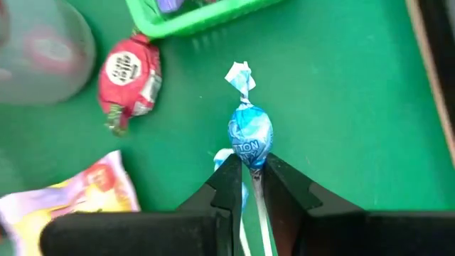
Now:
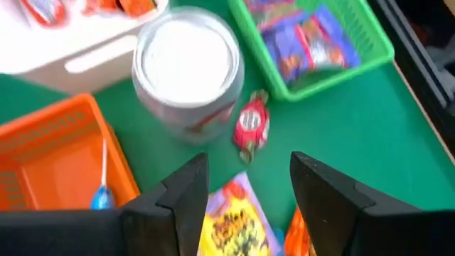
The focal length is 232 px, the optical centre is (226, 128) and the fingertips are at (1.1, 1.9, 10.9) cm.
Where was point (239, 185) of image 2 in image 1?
[105, 169]
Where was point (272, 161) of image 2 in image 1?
[167, 131]
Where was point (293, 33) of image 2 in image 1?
out of view
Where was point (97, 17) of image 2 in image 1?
out of view
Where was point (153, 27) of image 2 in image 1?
out of view
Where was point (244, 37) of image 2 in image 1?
out of view
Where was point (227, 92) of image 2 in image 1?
out of view
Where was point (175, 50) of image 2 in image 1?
out of view
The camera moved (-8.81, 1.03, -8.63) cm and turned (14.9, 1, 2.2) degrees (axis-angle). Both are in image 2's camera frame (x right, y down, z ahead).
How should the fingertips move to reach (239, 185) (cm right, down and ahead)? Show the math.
Same point in image 1: (105, 169)
Lens distortion: small
Without the rotation = (105, 169) rotated by (-14.9, -1, -2.2) degrees = (92, 242)
Disparity in x = 92 - 239 = -147 px
Pixels from centre = 92 - 226 = -134 px
Depth = (focal length × move right - pixels from centre × move ahead) / disparity = (232 × (-8.81) - (-134) × (-8.63)) / (-147) = (-2043.92 - 1156.42) / (-147) = -3200.34 / (-147) = 21.8 cm
Right of the camera = (x - centre x) × depth / focal length = (239 - 226) × 21.8 / 232 = 1.2 cm
Down from the camera = (y - centre y) × depth / focal length = (185 - 128) × 21.8 / 232 = 5.4 cm
From the fingertips = (right, down, depth) - fingertips = (1.2, 5.4, 21.8) - (1.1, 1.9, 10.9) = (0.1, 3.5, 10.9) cm
Between the fingers? no
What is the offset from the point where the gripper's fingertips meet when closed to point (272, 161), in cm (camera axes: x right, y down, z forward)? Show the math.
Same point in image 1: (167, 131)
Lens distortion: small
Without the rotation = (167, 131) rotated by (-14.9, -1, -2.2) degrees = (162, 196)
Disparity in x = 162 - 272 = -110 px
Pixels from centre = 162 - 226 = -64 px
Depth = (focal length × move right - pixels from centre × move ahead) / disparity = (232 × (-8.81) - (-64) × (-8.63)) / (-110) = (-2043.92 - 552.32) / (-110) = -2596.24 / (-110) = 23.6 cm
Right of the camera = (x - centre x) × depth / focal length = (272 - 226) × 23.6 / 232 = 4.7 cm
Down from the camera = (y - centre y) × depth / focal length = (161 - 128) × 23.6 / 232 = 3.4 cm
From the fingertips = (right, down, depth) - fingertips = (4.7, 3.4, 23.6) - (1.1, 1.9, 10.9) = (3.6, 1.5, 12.7) cm
Between the fingers? no
